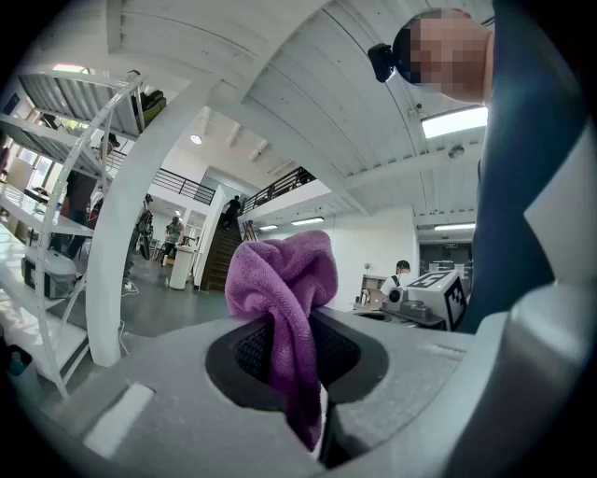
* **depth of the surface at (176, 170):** 188.5 inches.
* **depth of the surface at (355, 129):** 55.7 inches.
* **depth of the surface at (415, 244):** 96.8 inches.
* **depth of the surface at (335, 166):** 84.8 inches.
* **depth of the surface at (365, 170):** 81.3 inches.
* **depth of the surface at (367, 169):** 79.8 inches.
